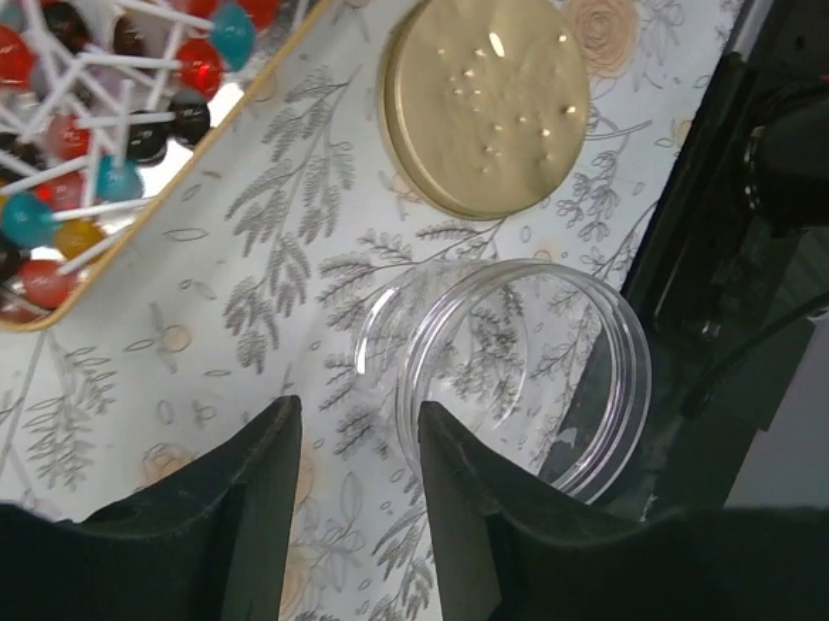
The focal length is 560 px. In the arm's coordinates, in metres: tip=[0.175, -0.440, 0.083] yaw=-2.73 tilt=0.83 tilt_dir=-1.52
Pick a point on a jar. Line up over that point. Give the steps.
Jar: pixel (527, 348)
Going straight down, the gripper lands at: (301, 377)
Offset right in the picture ≈ 0.098 m
Offset up in the picture ≈ 0.007 m
Picture right, in the arm's axes = (cos(yaw), sin(yaw)) = (cos(-2.73), sin(-2.73)) = (-0.916, -0.400)
Picture up, in the arm's axes = (-sin(yaw), cos(yaw)) = (0.400, -0.916)
Move = offset right · picture right + offset up · picture up = 0.098 · (-0.916, -0.400) + 0.007 · (0.400, -0.916) = (-0.087, -0.046) m
Target = tip + move = (0.175, -0.440) + (-0.087, -0.046) = (0.088, -0.486) m
Distance to move = √((-0.087)² + (-0.046)²) = 0.098 m
Lined up to begin with (within 0.02 m)? 0.098 ≥ 0.02, so no
